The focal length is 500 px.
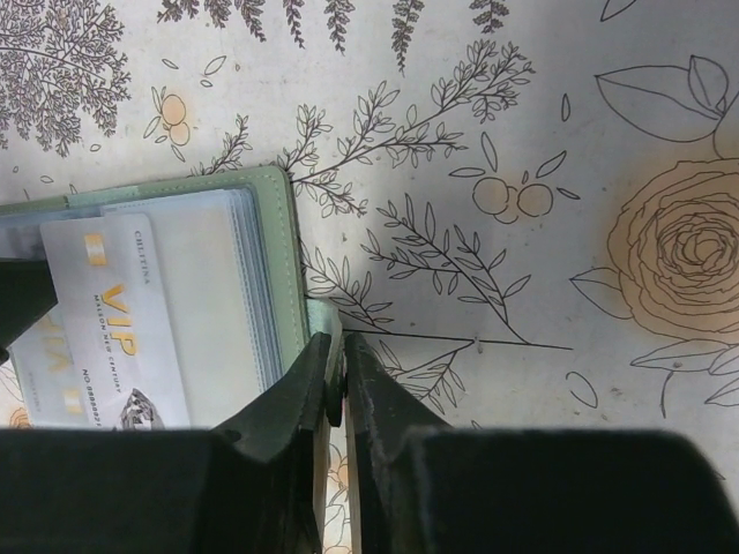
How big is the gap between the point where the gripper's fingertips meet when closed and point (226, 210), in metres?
0.054

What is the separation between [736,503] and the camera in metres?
0.122

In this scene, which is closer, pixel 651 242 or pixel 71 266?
pixel 651 242

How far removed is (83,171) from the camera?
0.182 metres

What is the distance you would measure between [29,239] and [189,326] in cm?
8.5

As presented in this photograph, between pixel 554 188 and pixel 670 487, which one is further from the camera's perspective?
pixel 554 188

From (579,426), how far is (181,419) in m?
0.132

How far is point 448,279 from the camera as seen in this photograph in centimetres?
13.6

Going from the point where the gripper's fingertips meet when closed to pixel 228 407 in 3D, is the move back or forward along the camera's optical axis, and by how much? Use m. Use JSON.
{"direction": "forward", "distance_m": 0.019}

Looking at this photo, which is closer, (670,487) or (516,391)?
(670,487)

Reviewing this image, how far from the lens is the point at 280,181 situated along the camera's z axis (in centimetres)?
14.8

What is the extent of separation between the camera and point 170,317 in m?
0.167

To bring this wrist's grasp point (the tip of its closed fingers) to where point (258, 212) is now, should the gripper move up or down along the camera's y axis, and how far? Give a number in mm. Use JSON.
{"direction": "up", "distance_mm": 40}

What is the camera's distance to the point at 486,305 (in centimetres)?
13.4

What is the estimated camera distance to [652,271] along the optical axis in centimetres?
11.7

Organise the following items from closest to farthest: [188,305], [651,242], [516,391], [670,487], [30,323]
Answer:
[670,487] < [651,242] < [516,391] < [188,305] < [30,323]

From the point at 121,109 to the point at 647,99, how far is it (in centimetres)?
15.7

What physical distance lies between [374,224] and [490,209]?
0.104 ft

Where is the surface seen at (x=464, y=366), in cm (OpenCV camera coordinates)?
(2.6, 2.5, 14.0)

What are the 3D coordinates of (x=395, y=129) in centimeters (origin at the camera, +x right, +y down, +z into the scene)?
(0.7, -3.9, 13.2)

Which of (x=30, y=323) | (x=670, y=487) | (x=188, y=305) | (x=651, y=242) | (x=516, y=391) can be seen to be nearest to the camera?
(x=670, y=487)

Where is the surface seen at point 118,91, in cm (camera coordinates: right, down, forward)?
(-8.6, -6.4, 16.6)

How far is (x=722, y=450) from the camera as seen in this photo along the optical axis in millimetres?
120

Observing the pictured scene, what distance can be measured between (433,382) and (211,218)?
0.277 feet

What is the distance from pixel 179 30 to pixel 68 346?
0.128m

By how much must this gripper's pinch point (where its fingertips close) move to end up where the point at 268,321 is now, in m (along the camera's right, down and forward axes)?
(-0.023, -0.006, 0.009)

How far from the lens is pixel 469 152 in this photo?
4.98 inches
